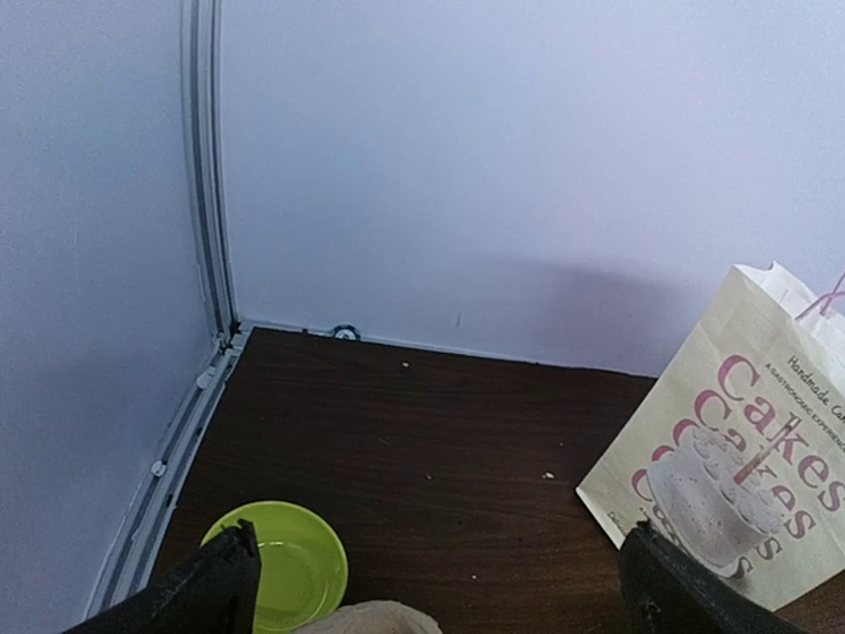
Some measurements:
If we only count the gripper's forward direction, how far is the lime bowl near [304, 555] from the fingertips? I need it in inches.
Looks like 5.8 in.
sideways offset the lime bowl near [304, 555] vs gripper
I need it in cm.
Close to 10.9 cm left.
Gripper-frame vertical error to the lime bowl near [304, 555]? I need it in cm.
Go 21.3 cm down.
